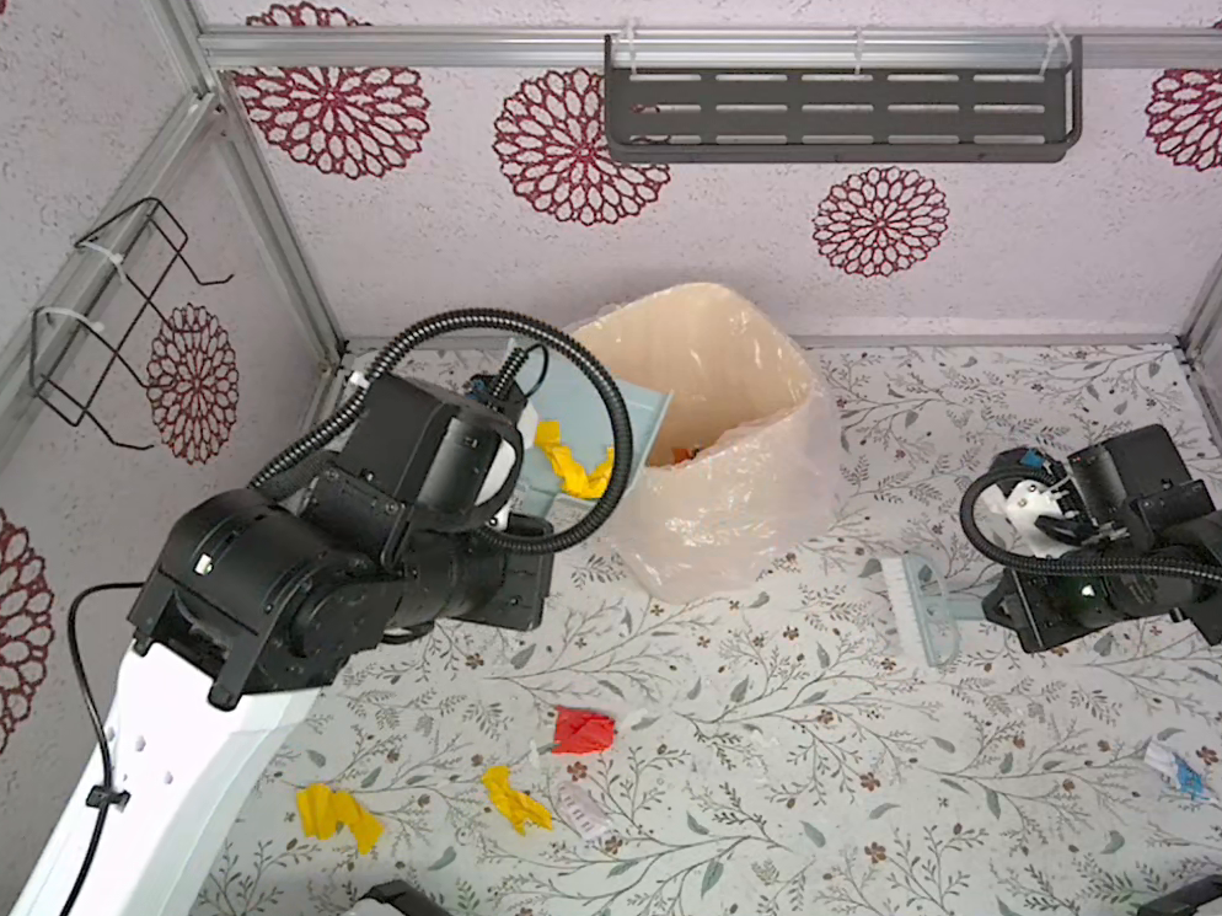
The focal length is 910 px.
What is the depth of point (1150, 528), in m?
0.572
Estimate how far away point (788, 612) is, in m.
0.992
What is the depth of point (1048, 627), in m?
0.665
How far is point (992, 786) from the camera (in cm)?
87.0
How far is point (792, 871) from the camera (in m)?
0.825
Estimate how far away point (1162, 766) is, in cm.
86.3
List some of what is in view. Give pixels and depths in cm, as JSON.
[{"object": "blue white scrap", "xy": [1168, 762], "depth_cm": 86.9}, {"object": "white pink scrap near yellow", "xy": [582, 807], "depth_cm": 84.8}, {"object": "red paper scrap small", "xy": [573, 730], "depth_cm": 88.9}]
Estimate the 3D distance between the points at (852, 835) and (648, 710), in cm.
22.8
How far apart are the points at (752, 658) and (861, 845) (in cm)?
20.6
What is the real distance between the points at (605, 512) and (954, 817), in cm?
56.1
